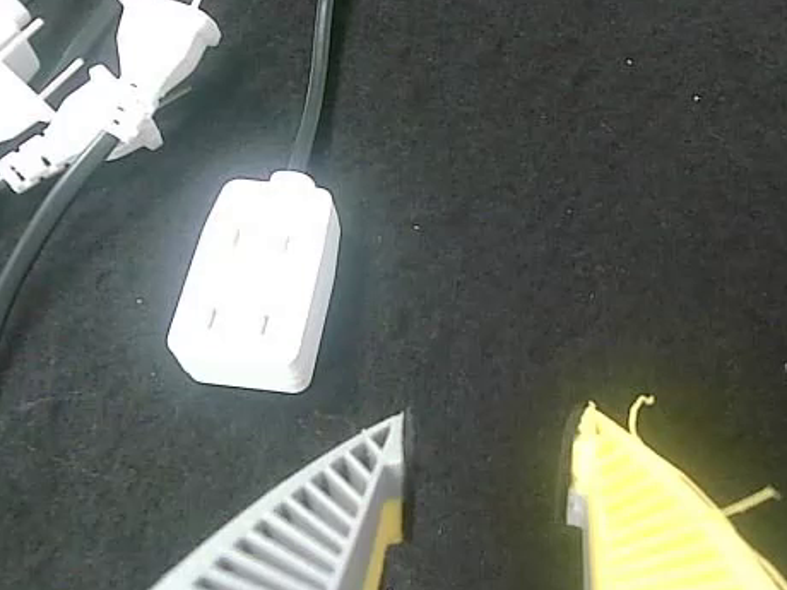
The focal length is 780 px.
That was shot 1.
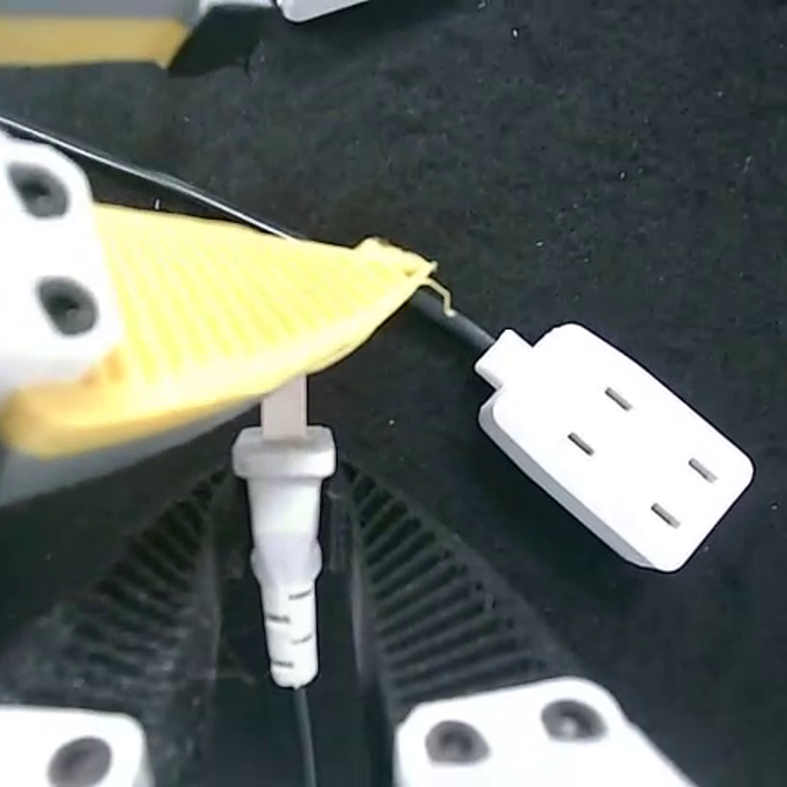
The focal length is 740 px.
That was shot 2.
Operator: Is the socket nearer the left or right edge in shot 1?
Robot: left
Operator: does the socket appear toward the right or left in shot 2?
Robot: right
